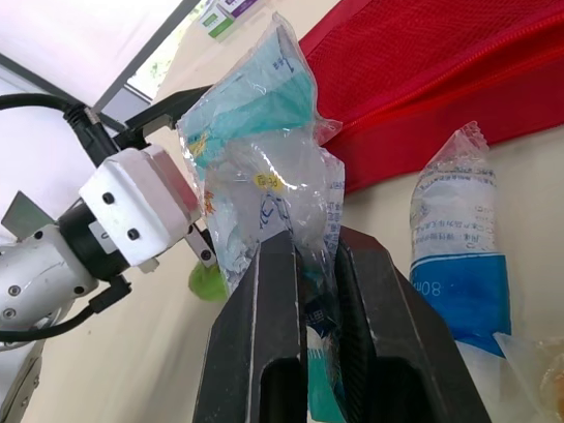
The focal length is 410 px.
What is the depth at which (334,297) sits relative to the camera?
79 millimetres

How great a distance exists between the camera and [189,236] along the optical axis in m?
0.23

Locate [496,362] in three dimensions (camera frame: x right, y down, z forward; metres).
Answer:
(0.073, 0.052, 0.138)

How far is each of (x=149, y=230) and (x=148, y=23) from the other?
0.98 m

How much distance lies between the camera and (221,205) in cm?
11.3

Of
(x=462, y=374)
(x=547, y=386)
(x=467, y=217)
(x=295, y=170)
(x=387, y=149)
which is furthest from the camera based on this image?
(x=387, y=149)

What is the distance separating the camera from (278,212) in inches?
3.60

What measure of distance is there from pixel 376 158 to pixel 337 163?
0.477 ft

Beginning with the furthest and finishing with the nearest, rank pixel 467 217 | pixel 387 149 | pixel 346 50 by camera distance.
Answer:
pixel 346 50
pixel 387 149
pixel 467 217

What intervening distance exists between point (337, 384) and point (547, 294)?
0.342ft

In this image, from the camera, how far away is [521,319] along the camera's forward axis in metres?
0.14

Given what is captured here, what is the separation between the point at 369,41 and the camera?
0.27 metres

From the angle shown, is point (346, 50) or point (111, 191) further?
point (346, 50)

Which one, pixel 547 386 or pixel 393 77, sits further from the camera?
pixel 393 77

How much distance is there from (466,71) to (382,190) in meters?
0.07

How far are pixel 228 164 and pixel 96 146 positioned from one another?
0.12 m

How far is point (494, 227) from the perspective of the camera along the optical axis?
16.5 cm

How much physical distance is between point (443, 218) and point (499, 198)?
30 mm

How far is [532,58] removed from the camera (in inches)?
6.82

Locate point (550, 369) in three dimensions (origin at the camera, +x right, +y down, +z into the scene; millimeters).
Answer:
(84, 50, 128)

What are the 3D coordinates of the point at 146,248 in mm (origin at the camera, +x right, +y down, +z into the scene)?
(-65, 18, 192)

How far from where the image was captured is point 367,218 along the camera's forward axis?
0.728ft

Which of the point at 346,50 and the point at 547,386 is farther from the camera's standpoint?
the point at 346,50
